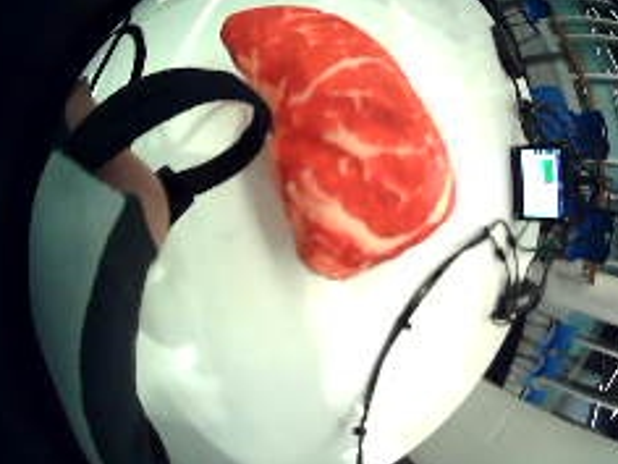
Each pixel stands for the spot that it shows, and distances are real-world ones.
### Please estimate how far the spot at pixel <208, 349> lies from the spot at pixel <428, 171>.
The distance is about 15.9 cm.

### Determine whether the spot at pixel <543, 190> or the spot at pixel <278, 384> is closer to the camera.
The spot at pixel <278, 384>, by the look of it.

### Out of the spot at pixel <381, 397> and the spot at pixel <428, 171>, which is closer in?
The spot at pixel <428, 171> is closer.

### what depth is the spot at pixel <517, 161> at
It's roughly 21.6 cm from the lens.

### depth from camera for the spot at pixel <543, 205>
That's 18.5 cm.

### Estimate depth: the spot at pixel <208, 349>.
11.5 cm or so.

